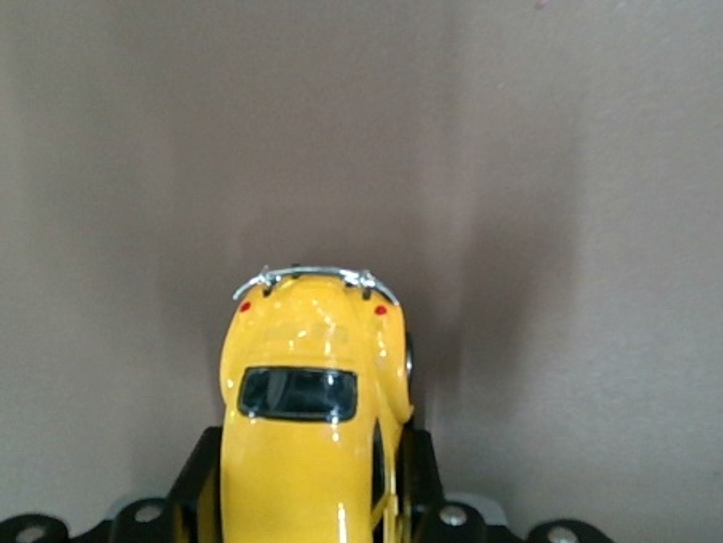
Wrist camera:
When you look at this picture and think about how far things are from the camera, which would you say is nearer, the surface at 567,131 or the surface at 457,532? Format: JSON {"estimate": "surface at 457,532"}
When you look at this picture and think about how far things are from the camera, which would you say is nearer, the tiny glossy yellow beetle car at 310,471 or the surface at 88,454? Format: JSON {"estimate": "tiny glossy yellow beetle car at 310,471"}
When you look at this picture and think about how far things are from the camera, which would you say is nearer, the surface at 187,267 or the surface at 393,385? Format: JSON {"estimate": "surface at 393,385"}
does the surface at 206,64 sit further than 7.2 centimetres away from the lens
Format: JSON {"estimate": true}
Say the depth of the surface at 189,11. Answer in cm. Format: JSON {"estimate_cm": 14.9}
